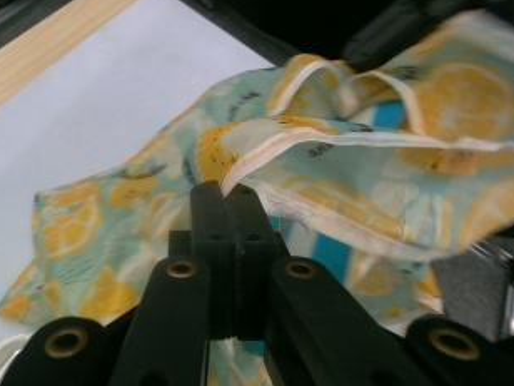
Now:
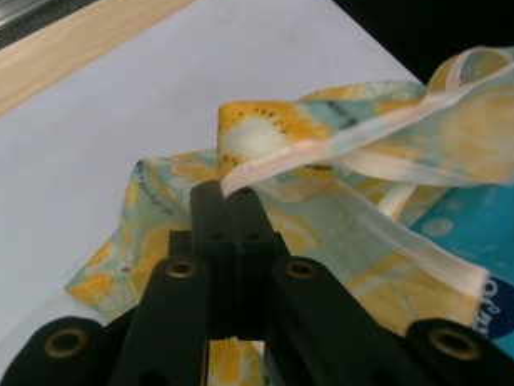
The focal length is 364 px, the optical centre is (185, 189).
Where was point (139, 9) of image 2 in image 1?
[33, 54]
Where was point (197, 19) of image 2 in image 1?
[88, 55]
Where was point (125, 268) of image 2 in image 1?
[39, 286]
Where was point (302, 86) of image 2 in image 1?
[190, 99]
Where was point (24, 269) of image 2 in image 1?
out of view
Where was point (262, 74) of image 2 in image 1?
[152, 94]
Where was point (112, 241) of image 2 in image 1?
[32, 264]
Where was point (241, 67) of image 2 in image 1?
[132, 92]
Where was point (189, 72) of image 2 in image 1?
[85, 104]
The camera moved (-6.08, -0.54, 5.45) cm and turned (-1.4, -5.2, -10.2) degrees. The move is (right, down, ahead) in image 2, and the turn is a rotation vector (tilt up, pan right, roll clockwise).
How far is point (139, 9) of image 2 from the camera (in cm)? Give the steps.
Same point in image 1: (33, 54)
Lens distortion: small
Without the rotation = (33, 54) rotated by (1.4, 5.2, 10.2) degrees = (95, 27)
Parallax in x = 95 - 139 = -44 px
Pixels from centre = 95 - 185 = -90 px
Depth = (focal length * move right - pixels from centre * move ahead) / parallax = (364 * (-6.08) - (-90) * 5.45) / (-44) = (-2213.12 - (-490.5)) / (-44) = -1722.62 / (-44) = 39.2 cm
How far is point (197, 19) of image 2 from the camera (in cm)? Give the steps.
Same point in image 1: (88, 55)
Lens distortion: small
Without the rotation = (88, 55) rotated by (1.4, 5.2, 10.2) degrees = (147, 35)
Parallax in x = 147 - 197 = -50 px
Pixels from centre = 147 - 185 = -38 px
Depth = (focal length * move right - pixels from centre * move ahead) / parallax = (364 * (-6.08) - (-38) * 5.45) / (-50) = (-2213.12 - (-207.1)) / (-50) = -2006.02 / (-50) = 40.1 cm
